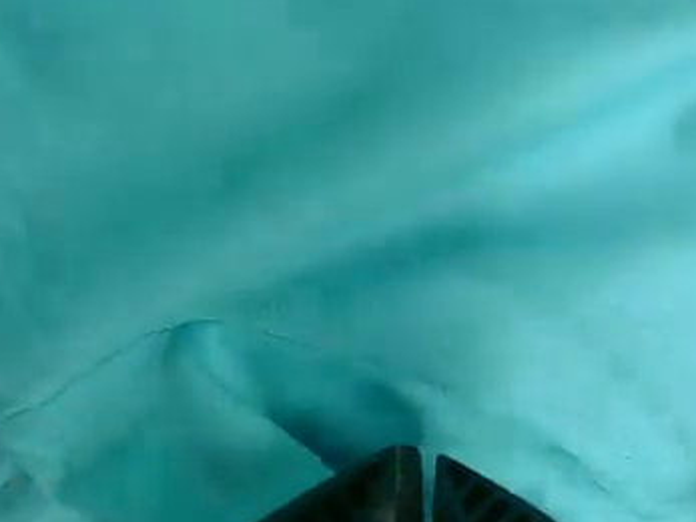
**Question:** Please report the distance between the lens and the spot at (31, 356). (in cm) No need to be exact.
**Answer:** 14

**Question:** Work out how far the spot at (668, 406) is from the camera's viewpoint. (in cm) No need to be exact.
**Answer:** 13

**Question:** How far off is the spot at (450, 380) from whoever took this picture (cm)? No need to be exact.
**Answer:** 13

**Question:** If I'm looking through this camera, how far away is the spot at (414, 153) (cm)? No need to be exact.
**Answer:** 13

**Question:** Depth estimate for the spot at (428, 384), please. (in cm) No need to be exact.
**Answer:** 13

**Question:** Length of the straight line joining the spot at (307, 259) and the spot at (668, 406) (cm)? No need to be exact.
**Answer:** 6

